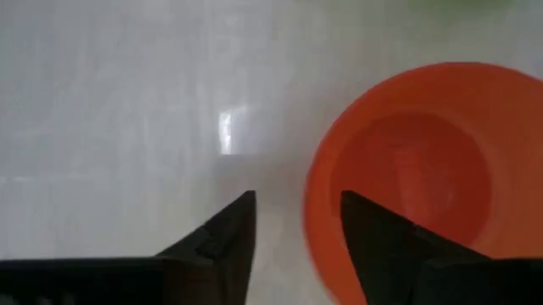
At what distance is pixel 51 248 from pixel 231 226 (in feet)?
0.577

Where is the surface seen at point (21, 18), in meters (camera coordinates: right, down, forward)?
(-0.156, -0.084, 0.174)

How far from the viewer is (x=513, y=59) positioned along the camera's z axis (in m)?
0.155

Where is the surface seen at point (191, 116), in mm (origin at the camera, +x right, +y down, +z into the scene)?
(-49, -22, 170)

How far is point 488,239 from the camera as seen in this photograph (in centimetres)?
14.2

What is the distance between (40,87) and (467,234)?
0.884 feet

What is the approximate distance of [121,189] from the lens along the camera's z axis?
175mm

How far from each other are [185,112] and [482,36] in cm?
17.9

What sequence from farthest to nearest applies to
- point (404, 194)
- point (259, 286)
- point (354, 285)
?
point (259, 286), point (404, 194), point (354, 285)

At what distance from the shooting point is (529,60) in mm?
154

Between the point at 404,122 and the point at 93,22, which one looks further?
the point at 93,22

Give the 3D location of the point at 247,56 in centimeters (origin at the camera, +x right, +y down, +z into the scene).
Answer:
(-1.4, -5.7, 16.5)

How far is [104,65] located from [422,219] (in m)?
0.210

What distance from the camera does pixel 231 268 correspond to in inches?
2.61

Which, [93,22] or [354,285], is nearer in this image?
[354,285]

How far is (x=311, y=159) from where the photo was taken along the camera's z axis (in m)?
0.166

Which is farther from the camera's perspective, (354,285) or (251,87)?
(251,87)

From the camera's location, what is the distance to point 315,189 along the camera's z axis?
6.00 inches

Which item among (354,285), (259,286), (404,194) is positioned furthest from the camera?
(259,286)

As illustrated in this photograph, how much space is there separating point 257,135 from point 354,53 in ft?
0.246

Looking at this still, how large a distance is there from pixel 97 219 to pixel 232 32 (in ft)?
0.479

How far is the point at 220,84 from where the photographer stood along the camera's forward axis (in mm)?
167

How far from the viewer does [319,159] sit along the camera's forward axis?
0.158 meters
